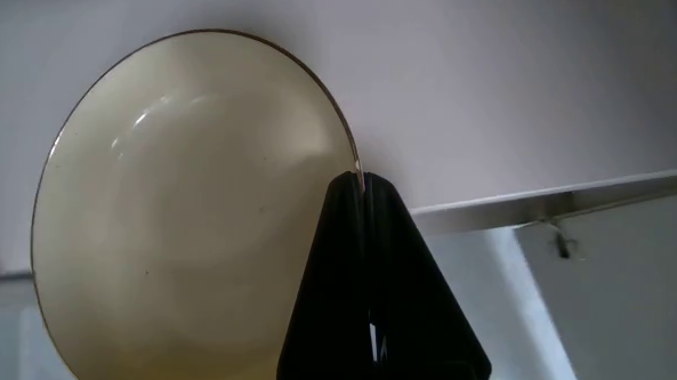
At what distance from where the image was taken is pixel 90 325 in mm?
167

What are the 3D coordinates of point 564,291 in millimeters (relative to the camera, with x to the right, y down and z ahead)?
(236, 106, 393)

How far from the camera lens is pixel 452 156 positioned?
18.7cm

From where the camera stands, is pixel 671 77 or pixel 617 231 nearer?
pixel 671 77

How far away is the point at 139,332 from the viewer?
0.570ft

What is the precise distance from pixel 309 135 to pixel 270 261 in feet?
0.201

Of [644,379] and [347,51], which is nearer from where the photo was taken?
[347,51]

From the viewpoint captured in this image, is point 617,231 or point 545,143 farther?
point 617,231

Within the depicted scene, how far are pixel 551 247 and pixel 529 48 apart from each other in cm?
26.7

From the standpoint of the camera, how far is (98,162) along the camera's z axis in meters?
0.188

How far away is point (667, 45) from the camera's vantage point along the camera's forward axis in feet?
0.611

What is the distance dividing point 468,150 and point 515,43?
6.4 cm

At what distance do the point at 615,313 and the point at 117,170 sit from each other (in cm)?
37.7

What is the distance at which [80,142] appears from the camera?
18.4 cm

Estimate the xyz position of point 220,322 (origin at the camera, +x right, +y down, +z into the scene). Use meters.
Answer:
(-0.055, 0.062, 0.174)

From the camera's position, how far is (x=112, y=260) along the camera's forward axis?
18.5 centimetres

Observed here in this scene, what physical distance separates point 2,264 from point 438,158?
254 mm

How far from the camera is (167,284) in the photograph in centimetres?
18.5

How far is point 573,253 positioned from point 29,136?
1.422 feet

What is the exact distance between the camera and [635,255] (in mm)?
266

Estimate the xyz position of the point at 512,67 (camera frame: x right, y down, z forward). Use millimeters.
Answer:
(89, -63, 195)
